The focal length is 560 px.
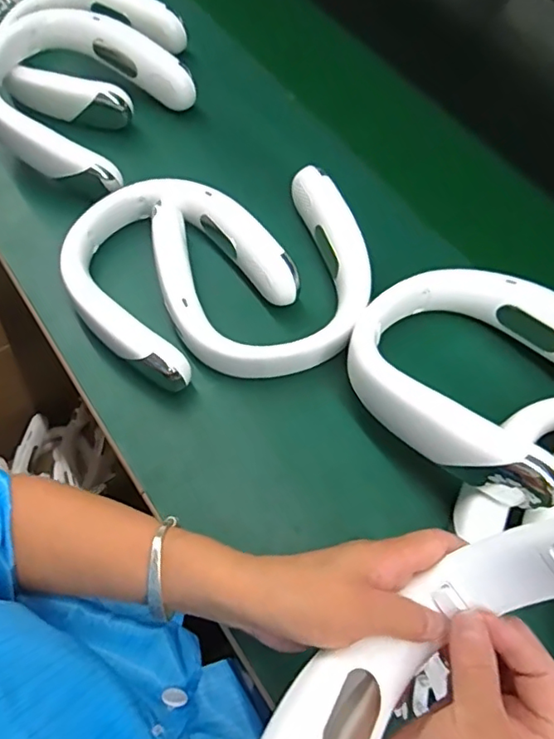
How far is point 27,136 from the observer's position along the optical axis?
542mm

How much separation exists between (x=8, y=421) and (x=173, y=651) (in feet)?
2.761

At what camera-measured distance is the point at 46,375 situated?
1047 millimetres

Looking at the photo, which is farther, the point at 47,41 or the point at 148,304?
the point at 47,41

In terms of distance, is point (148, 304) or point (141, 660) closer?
point (141, 660)

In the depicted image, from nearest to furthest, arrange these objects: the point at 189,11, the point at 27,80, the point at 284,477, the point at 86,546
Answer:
the point at 86,546
the point at 284,477
the point at 27,80
the point at 189,11

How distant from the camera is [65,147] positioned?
55.4 centimetres

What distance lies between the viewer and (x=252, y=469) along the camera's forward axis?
51.2 centimetres

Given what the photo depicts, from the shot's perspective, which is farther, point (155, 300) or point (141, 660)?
point (155, 300)

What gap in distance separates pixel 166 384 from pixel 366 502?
20.5 cm

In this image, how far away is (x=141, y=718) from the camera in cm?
30.4

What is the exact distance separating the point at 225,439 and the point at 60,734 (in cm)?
29.8

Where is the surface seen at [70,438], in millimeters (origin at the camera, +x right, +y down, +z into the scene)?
(-444, 149, 1139)

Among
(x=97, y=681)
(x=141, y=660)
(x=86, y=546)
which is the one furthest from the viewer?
(x=141, y=660)

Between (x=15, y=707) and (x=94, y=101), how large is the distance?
1.970 ft

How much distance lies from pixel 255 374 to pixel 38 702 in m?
0.324

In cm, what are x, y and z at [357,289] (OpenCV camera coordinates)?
(7.0, -7.1, 52.4)

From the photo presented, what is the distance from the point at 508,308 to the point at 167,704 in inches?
17.33

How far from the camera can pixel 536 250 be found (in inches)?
33.55

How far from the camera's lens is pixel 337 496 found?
49.9 cm

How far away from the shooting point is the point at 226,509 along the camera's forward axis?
19.38 inches

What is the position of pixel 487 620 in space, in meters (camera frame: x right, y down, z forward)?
(0.113, 0.138, 0.313)

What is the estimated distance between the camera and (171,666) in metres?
0.435
